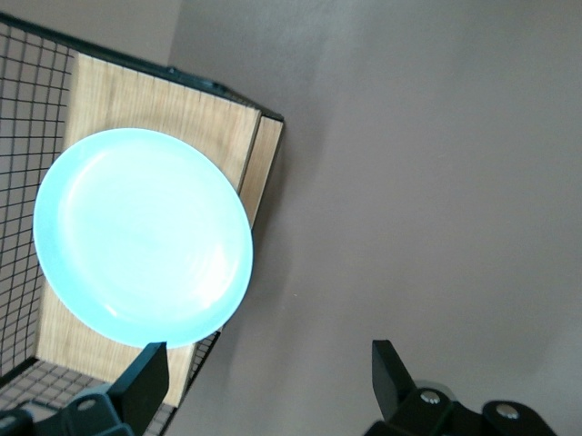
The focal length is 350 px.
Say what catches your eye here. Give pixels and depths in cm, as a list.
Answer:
- plate (143, 238): 29.1 cm

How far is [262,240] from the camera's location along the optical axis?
45.6 centimetres

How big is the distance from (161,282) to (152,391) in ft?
0.577

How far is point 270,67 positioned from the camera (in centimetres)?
40.7

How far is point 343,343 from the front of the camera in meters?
0.480

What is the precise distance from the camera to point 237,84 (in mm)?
416

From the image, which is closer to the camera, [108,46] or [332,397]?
[108,46]

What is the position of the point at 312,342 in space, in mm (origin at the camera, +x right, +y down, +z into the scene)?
(26, 170, 484)

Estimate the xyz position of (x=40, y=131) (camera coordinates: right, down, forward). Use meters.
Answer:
(-0.328, -0.115, 0.452)

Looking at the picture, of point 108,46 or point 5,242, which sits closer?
point 108,46

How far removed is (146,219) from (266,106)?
207mm

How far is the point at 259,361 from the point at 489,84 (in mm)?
455

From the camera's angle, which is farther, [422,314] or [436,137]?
[422,314]

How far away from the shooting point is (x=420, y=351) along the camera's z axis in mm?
471

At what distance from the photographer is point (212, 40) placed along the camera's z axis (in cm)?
40.7

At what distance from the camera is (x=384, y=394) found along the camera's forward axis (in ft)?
0.420

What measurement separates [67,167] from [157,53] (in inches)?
8.42

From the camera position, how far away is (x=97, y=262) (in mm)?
299
